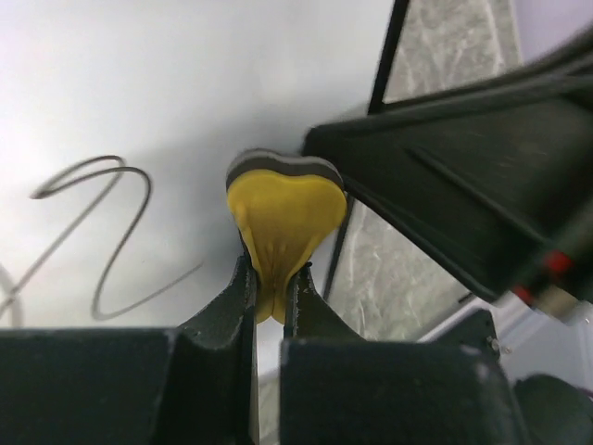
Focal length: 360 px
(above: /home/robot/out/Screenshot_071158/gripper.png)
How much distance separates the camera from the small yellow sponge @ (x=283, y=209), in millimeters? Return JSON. {"estimate_mm": 111}
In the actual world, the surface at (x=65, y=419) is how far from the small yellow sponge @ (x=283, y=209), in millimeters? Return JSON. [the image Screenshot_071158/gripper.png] {"estimate_mm": 85}
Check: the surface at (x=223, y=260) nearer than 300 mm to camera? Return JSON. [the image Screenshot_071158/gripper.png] {"estimate": true}
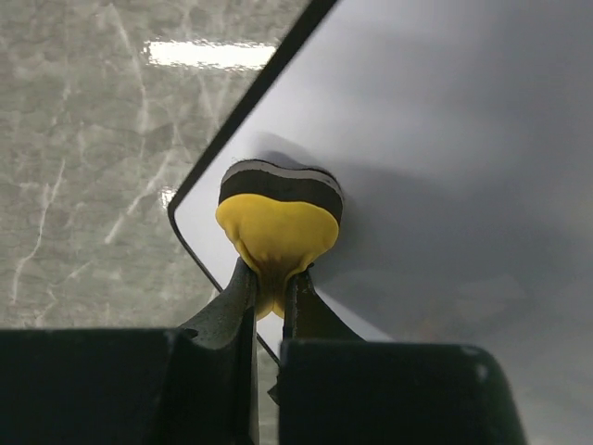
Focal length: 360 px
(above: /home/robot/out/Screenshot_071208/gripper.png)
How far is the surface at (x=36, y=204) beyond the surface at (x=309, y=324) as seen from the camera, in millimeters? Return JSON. {"estimate_mm": 145}
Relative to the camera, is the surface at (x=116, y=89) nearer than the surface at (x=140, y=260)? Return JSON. {"estimate": true}
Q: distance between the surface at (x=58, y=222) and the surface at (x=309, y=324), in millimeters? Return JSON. {"estimate_mm": 222}
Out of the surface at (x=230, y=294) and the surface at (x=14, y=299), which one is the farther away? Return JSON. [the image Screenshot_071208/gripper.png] {"estimate": "surface at (x=14, y=299)"}
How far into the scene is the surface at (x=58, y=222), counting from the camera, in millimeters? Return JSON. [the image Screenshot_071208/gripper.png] {"estimate_mm": 240}
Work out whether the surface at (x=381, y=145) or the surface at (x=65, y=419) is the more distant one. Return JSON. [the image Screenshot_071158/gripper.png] {"estimate": "surface at (x=381, y=145)"}
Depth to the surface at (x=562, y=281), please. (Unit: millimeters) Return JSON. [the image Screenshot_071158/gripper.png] {"estimate_mm": 106}
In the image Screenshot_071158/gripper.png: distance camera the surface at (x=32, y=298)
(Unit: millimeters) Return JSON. {"estimate_mm": 123}
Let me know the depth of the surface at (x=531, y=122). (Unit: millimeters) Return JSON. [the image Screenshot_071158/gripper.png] {"estimate_mm": 102}
